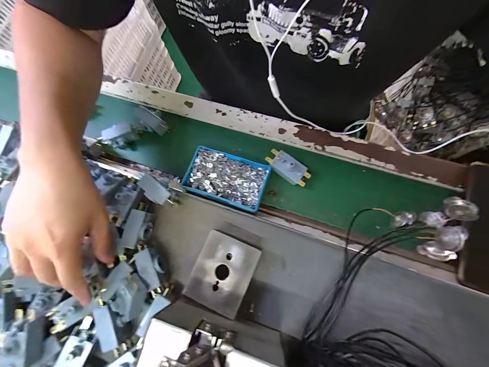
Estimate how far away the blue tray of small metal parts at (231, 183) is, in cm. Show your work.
Edge pixels: (188, 165), (263, 191)
Actual span ~ 11.8 cm
Span in pixels = sqrt((263 - 188)**2 + (191 - 165)**2) = 79 px
Focal length ~ 220 px
Distance from the camera = focal length * actual span / span in pixels = 220 * 11.8 / 79 = 32.9 cm
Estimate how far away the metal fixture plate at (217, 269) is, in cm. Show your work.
Edge pixels: (237, 239), (207, 307)
Actual span ~ 9.0 cm
Span in pixels = sqrt((237 - 207)**2 + (307 - 239)**2) = 74 px
Distance from the camera = focal length * actual span / span in pixels = 220 * 9.0 / 74 = 26.8 cm
